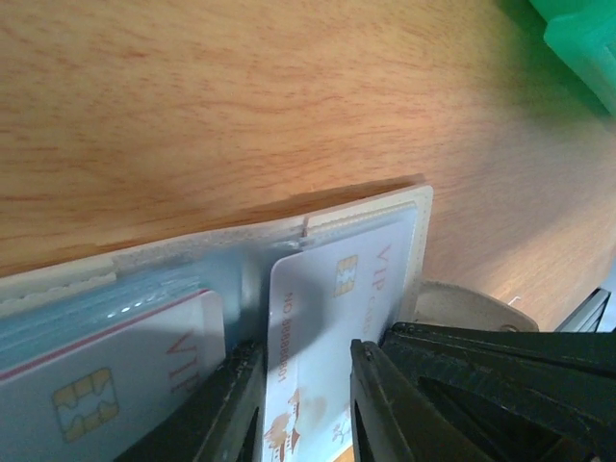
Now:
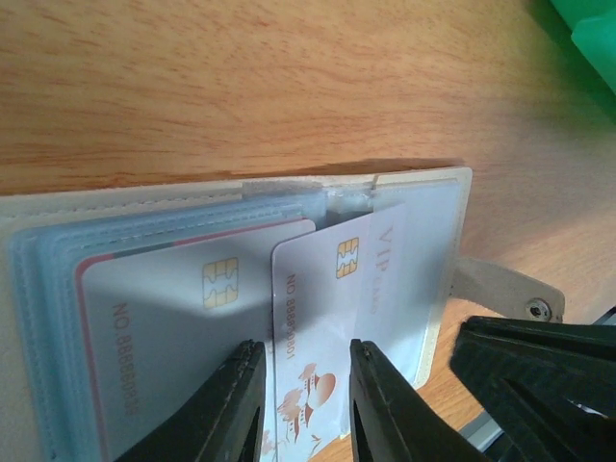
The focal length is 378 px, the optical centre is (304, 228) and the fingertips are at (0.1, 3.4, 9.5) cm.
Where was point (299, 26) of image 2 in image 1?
[194, 51]
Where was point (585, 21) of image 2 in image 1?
[560, 19]
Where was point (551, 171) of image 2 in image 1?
[527, 173]
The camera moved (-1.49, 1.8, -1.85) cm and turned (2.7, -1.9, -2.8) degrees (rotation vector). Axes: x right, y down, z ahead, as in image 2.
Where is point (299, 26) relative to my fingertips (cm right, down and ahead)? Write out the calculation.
Same point in image 1: (194, 51)
Lens distortion: small
With the camera's turn undone = (194, 51) rotated by (-2.7, 1.9, 2.8) degrees = (218, 69)
Disparity in x = 218 - 299 = -81 px
Pixels from centre = 218 - 304 = -86 px
Depth = (focal length * move right - pixels from centre * move ahead) / disparity = (378 * (-1.49) - (-86) * (-1.85)) / (-81) = (-563.22 - 159.1) / (-81) = -722.32 / (-81) = 8.9 cm
Right of the camera = (x - centre x) * depth / focal length = (299 - 304) * 8.9 / 378 = -0.1 cm
Down from the camera = (y - centre y) * depth / focal length = (26 - 228) * 8.9 / 378 = -4.8 cm
Offset = (right, down, depth) - fingertips = (-0.1, -4.8, 8.9) - (0.1, 3.4, 9.5) = (-0.2, -8.2, -0.6) cm
If I closed now, would that point be between the fingertips? no
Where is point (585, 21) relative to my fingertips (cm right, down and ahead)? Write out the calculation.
Same point in image 1: (560, 19)
Lens distortion: small
With the camera's turn undone = (560, 19) rotated by (-2.7, 1.9, 2.8) degrees = (582, 50)
Disparity in y = 50 - 21 = 29 px
Pixels from centre = 50 - 228 = -178 px
Depth = (focal length * move down - pixels from centre * move ahead) / disparity = (378 * 1.8 - (-178) * (-1.85)) / 29 = (680.4 - 329.3) / 29 = 351.1 / 29 = 12.1 cm
Right of the camera = (x - centre x) * depth / focal length = (585 - 304) * 12.1 / 378 = 9.0 cm
Down from the camera = (y - centre y) * depth / focal length = (21 - 228) * 12.1 / 378 = -6.6 cm
Offset = (right, down, depth) - fingertips = (9.0, -6.6, 12.1) - (0.1, 3.4, 9.5) = (8.9, -10.0, 2.6) cm
If I closed now, would that point be between the fingertips? no
